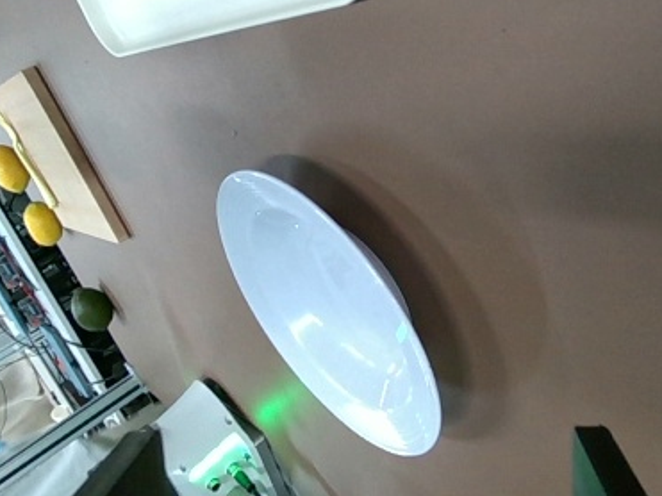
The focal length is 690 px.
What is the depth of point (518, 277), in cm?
33.7
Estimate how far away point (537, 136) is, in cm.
28.2
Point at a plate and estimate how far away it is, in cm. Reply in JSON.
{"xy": [323, 298], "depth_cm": 49.3}
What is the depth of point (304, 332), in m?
0.526
